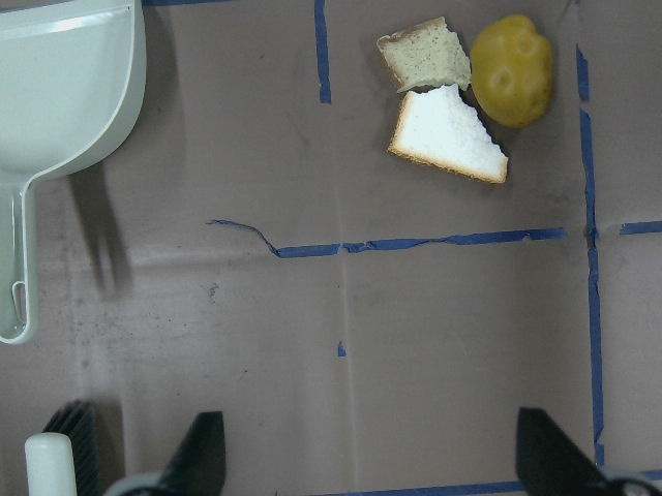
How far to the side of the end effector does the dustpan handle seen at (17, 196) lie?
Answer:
It's 26.3 centimetres left.
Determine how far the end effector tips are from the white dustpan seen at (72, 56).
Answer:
I'd put it at 43.8 centimetres.
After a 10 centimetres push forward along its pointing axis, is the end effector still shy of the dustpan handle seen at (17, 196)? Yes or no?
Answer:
yes
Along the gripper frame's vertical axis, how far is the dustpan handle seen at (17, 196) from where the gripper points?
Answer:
Move the gripper 7.4 centimetres up.
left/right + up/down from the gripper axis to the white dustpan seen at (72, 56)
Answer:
Move the gripper 25.0 centimetres left and 20.1 centimetres up.
